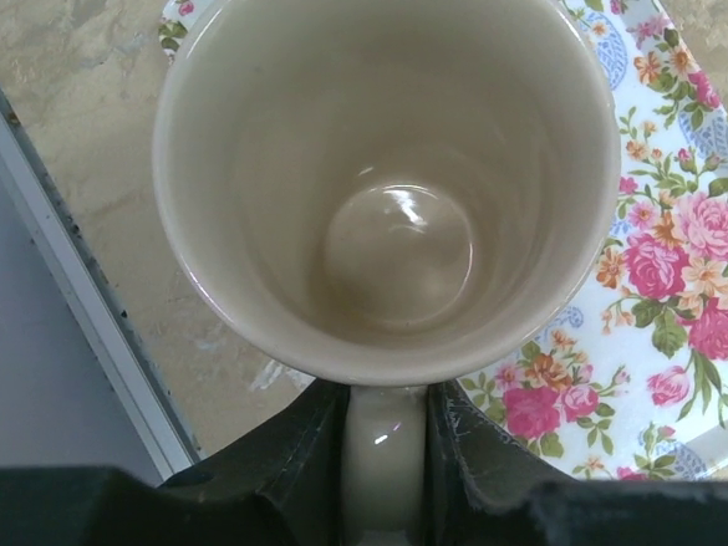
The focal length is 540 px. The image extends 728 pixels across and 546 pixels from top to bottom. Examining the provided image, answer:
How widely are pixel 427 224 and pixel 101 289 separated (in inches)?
6.79

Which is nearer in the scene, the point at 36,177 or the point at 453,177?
the point at 453,177

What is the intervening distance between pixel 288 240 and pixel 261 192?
0.02m

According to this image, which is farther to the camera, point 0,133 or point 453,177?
point 0,133

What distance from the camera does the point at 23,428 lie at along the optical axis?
0.21m

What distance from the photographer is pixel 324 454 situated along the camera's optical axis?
0.311 ft

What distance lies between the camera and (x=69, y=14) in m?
0.28

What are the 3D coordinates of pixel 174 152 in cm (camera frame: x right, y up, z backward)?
(-3.8, 2.5, -11.4)

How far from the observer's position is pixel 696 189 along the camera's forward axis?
23.4cm

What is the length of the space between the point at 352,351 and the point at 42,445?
0.16m

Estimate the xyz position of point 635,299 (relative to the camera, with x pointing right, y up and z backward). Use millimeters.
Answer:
(122, -12, -229)

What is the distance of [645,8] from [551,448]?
0.684ft

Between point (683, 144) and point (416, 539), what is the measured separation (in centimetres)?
22.1

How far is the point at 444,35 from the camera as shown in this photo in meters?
0.13

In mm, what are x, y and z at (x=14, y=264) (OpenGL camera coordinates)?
(-155, 4, -253)

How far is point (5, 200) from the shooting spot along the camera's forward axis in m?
0.27

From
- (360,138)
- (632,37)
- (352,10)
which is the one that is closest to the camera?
(352,10)

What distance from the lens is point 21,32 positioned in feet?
0.91

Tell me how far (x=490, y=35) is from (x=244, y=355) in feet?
0.57

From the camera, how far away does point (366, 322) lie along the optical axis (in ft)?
0.56

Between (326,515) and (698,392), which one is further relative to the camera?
(698,392)

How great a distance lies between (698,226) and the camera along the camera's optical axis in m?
0.23

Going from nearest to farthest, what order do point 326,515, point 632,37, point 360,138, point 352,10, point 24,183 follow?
point 326,515
point 352,10
point 360,138
point 632,37
point 24,183
